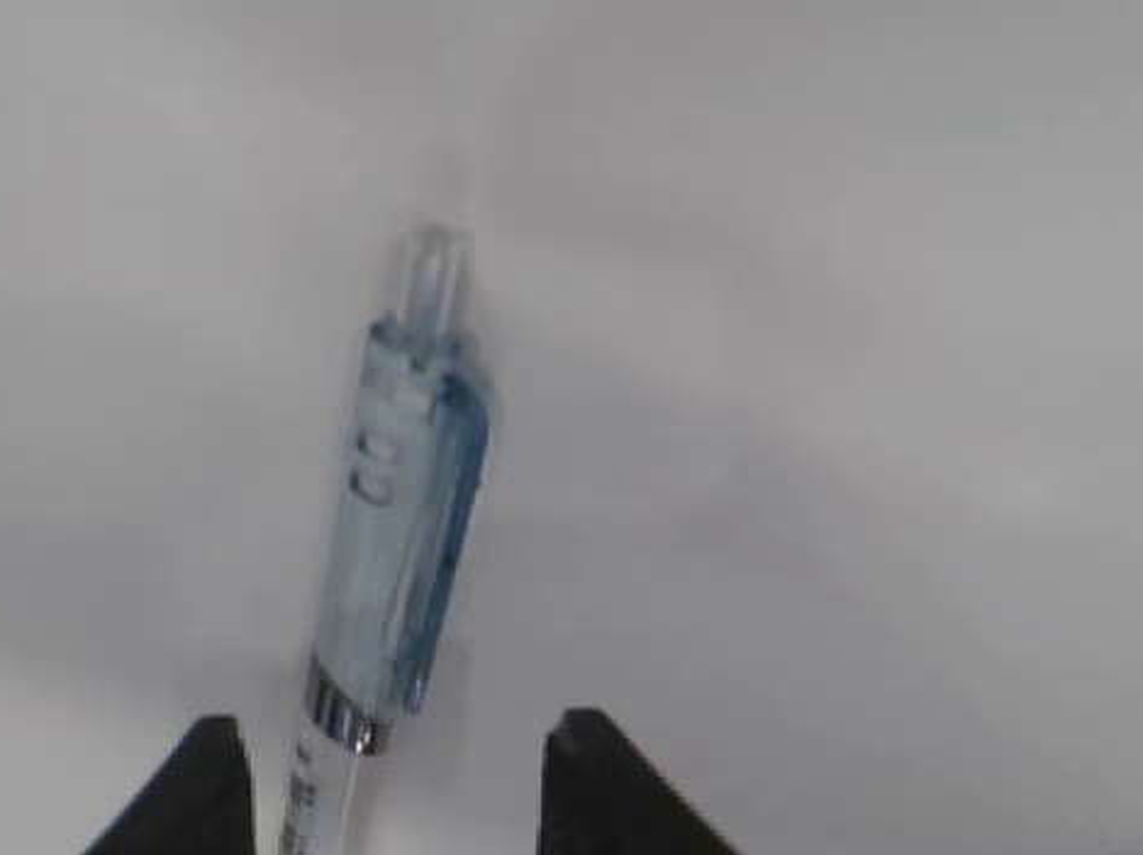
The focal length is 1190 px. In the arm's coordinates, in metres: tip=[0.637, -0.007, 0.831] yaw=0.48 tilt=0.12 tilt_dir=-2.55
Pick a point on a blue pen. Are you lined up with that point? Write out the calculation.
Blue pen: pixel (422, 420)
Spot straight below the gripper: (412, 612)
Offset right in the picture ≈ 0.000 m
Offset up in the picture ≈ 0.025 m
Picture right, in the arm's axes = (cos(yaw), sin(yaw)) = (cos(0.48), sin(0.48)) = (0.887, 0.462)
Picture up, in the arm's axes = (-sin(yaw), cos(yaw)) = (-0.462, 0.887)
Move = offset right × picture right + offset up × picture up = 0.000 × (0.887, 0.462) + 0.025 × (-0.462, 0.887) = (-0.012, 0.022) m
Target = tip + move = (0.637, -0.007) + (-0.012, 0.022) = (0.625, 0.015) m
Length of the move = √((-0.012)² + 0.022²) = 0.025 m
Lined up (within 0.02 m)? 0.025 ≥ 0.02, so no
